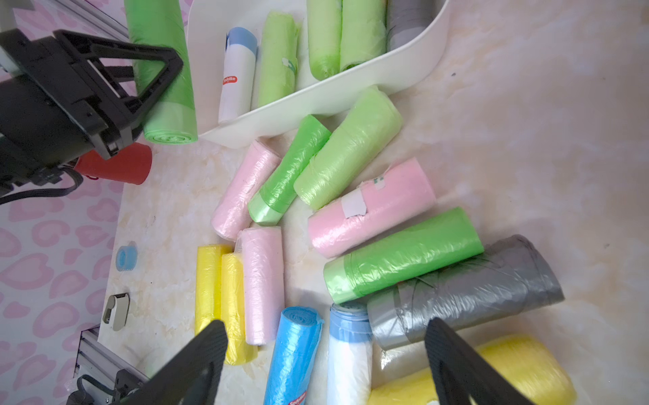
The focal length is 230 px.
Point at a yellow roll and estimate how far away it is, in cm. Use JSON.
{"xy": [242, 353], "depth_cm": 28.8}
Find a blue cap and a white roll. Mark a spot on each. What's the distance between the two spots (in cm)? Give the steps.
Blue cap: pixel (127, 252), depth ~ 49.3 cm
White roll: pixel (240, 61), depth ~ 35.2 cm
Offset across the image ~ 42.4 cm
Depth offset = 49.3 - 35.2 = 14.1 cm
Straight-line distance = sqrt(offset across the image**2 + depth offset**2) = sqrt(42.4**2 + 14.1**2) = 44.7 cm
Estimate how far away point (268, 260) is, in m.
0.29
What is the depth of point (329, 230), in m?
0.24
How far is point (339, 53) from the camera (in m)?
0.27
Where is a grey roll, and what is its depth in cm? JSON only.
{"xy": [503, 283], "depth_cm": 17.3}
